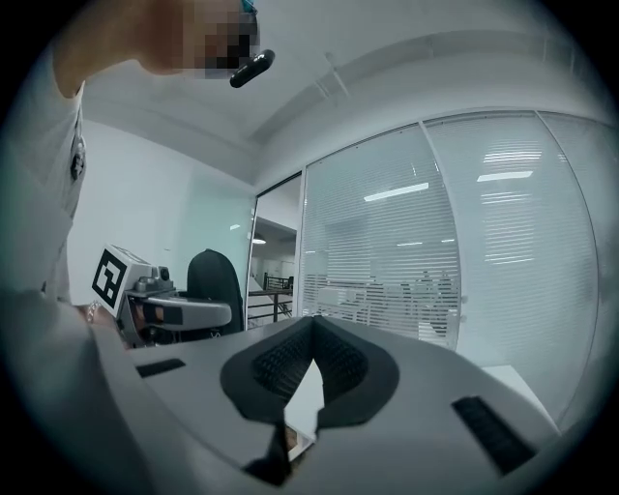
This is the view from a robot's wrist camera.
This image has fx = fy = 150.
From where the picture was taken, the surface at column 242, row 116 is about 151 centimeters away.
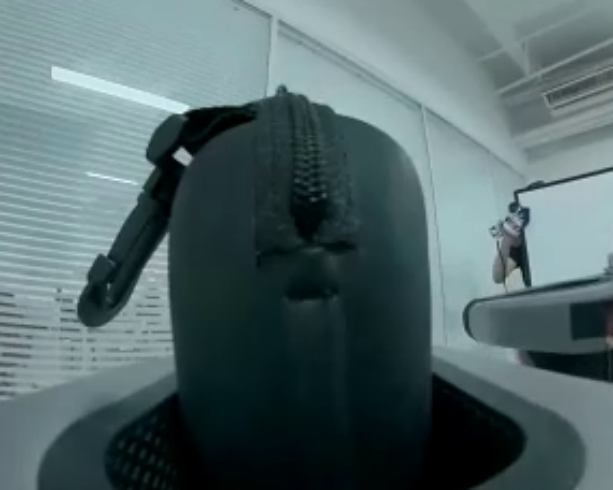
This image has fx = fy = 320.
From where the picture was taken, the surface at column 31, row 173 is about 61 centimeters away.
